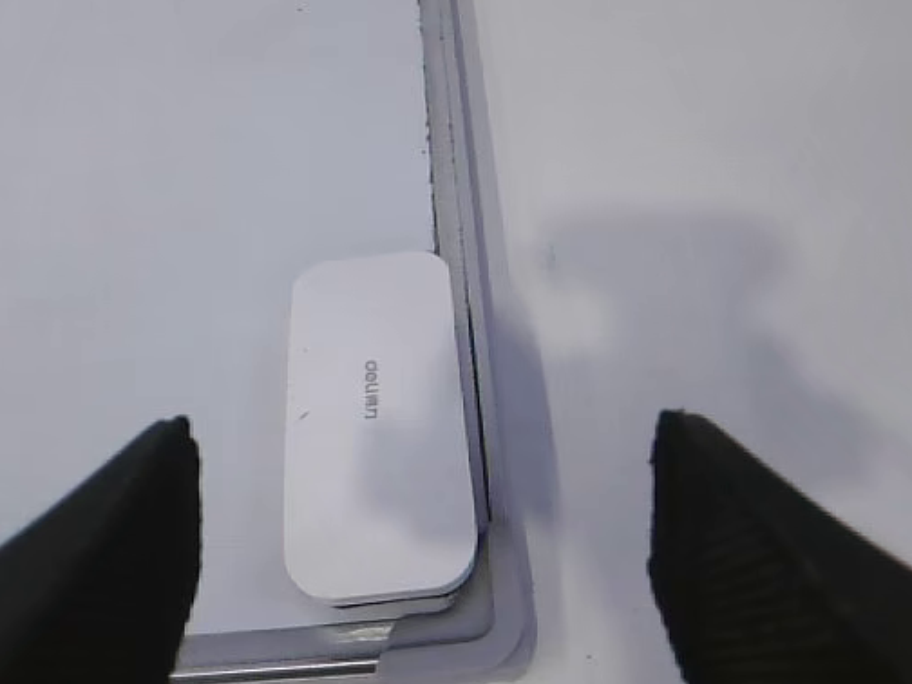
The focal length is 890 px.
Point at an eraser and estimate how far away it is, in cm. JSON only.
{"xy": [384, 429], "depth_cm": 29.6}
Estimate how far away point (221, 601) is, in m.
0.299
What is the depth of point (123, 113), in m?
0.449
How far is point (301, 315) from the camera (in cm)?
33.3
